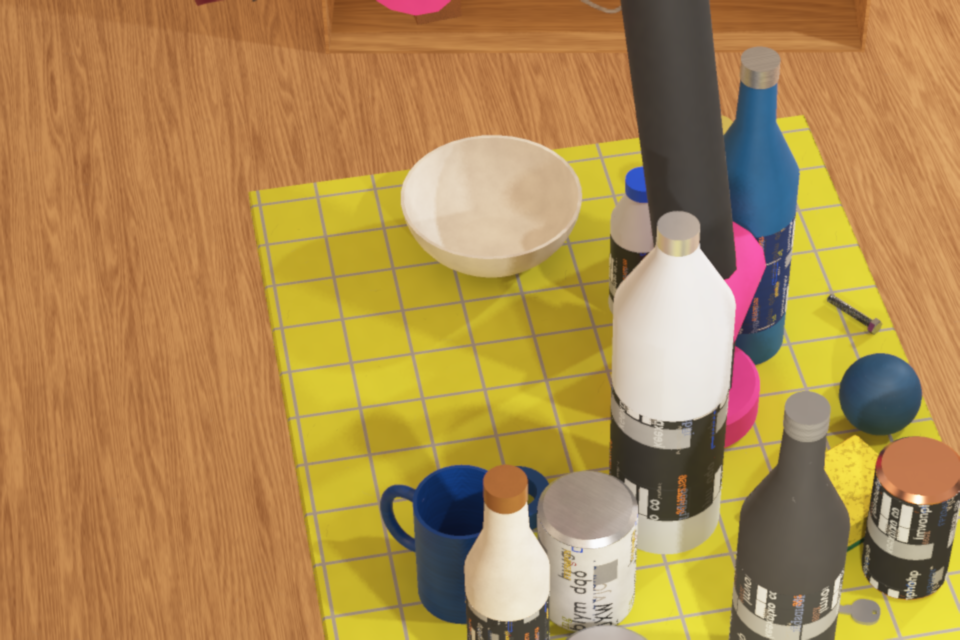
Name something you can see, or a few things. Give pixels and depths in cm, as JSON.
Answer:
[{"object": "bowl", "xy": [491, 204], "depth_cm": 217.0}, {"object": "bottle", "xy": [792, 537], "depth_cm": 164.6}]

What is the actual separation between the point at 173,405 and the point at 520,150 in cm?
114.6

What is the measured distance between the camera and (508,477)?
1653 mm

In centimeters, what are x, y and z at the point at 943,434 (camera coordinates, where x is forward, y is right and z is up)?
(312.3, 59.4, -14.7)

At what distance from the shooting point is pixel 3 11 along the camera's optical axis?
3.768 m

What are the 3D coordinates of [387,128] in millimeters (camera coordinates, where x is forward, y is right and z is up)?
(3559, -135, 280)

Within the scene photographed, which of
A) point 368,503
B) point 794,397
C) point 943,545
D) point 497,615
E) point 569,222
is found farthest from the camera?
point 569,222

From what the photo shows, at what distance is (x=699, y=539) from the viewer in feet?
6.228

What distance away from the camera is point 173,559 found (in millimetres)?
3005

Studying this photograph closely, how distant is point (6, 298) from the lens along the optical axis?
332.9 centimetres

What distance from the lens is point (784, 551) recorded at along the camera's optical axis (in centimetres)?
165.2

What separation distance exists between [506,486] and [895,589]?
37.3 centimetres

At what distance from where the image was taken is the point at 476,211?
2.166 m

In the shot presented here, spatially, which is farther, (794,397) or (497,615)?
(497,615)

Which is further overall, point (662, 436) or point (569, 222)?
point (569, 222)

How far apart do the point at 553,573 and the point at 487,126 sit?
1.814 m

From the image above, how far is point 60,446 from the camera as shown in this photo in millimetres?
3138

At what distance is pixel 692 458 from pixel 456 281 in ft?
1.211
